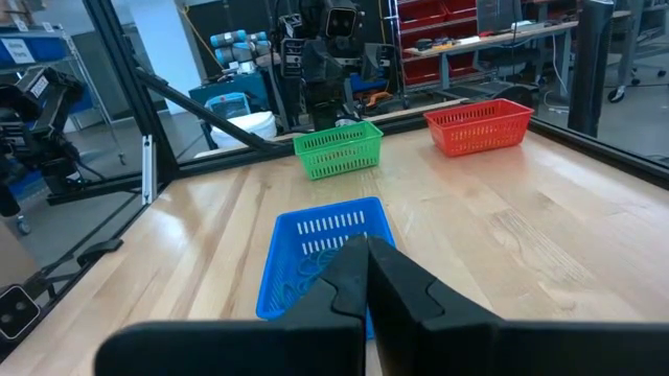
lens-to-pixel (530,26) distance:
315 centimeters
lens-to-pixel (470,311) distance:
6 centimeters
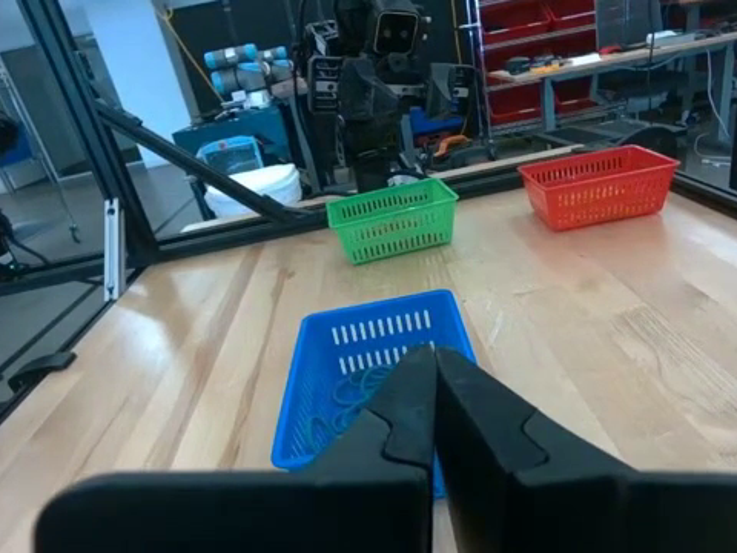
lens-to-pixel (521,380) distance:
35 centimeters
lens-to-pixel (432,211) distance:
57 centimeters
